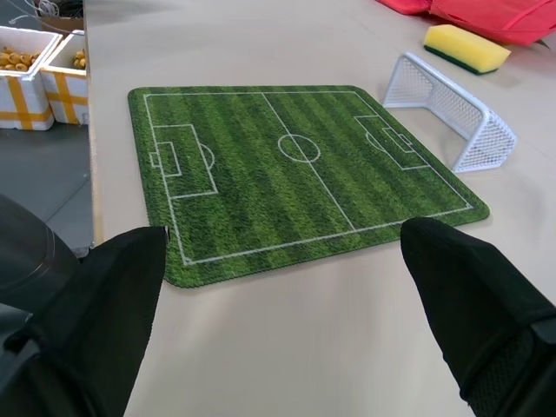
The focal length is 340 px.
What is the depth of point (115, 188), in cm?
19.6
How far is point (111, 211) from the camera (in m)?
0.184
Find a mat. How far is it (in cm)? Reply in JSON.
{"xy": [287, 165], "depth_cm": 23.8}
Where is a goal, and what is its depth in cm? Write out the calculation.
Location: (449, 108)
Endpoints: (394, 67), (499, 166)
Span in pixels = √((499 - 394)² + (166 - 67)²) = 144 px
Real span ≈ 12.7 cm
Distance = focal length · real span / span in pixels = 340 · 12.7 / 144 = 30.0 cm
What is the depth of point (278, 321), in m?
0.155
